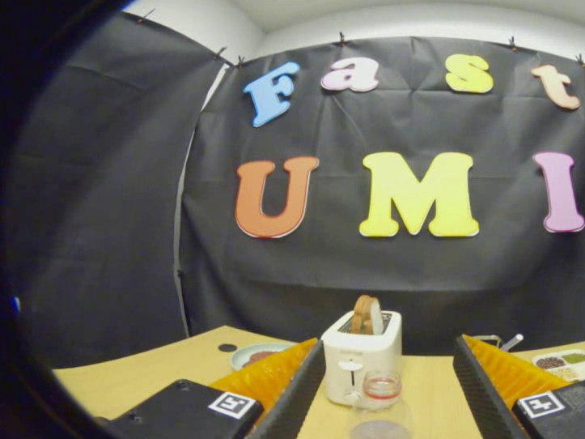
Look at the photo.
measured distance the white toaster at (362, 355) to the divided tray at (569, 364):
46.7 cm
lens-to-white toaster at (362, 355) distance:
34.5 cm
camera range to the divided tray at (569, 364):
23.0 cm
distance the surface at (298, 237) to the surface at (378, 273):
28.1 cm
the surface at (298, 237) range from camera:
83.5 cm
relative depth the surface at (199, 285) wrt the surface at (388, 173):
30.0 cm
